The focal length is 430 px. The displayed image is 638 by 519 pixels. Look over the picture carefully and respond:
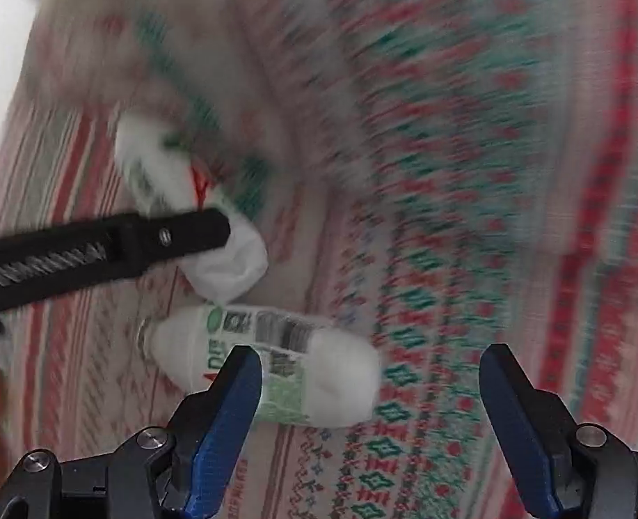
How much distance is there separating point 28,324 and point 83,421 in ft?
0.277

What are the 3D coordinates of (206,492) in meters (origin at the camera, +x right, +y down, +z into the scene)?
(-0.023, 0.046, 0.074)

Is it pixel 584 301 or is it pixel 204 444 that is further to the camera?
pixel 584 301

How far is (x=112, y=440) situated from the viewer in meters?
0.228

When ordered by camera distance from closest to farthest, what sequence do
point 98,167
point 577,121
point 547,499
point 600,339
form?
point 547,499
point 577,121
point 600,339
point 98,167

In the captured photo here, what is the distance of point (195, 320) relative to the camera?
18.9 cm

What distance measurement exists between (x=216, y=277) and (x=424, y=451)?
128 mm

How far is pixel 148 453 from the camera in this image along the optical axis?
74 mm

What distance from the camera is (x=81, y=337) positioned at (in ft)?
0.808

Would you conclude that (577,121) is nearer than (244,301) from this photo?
Yes

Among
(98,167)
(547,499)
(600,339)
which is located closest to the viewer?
(547,499)

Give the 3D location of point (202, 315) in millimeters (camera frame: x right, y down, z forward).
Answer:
(-53, 26, 190)

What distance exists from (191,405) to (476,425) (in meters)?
0.150

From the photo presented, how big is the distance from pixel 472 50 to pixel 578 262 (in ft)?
0.406

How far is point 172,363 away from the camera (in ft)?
0.620

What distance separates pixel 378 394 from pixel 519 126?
0.455 ft

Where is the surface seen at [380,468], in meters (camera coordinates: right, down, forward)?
(0.029, 0.105, 0.194)

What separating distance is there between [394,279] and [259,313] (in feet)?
0.226

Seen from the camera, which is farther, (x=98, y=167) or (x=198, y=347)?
(x=98, y=167)

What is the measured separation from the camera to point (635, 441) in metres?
0.157

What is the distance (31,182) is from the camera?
0.926ft

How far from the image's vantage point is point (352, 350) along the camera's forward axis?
0.602ft

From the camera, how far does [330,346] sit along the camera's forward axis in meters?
0.182
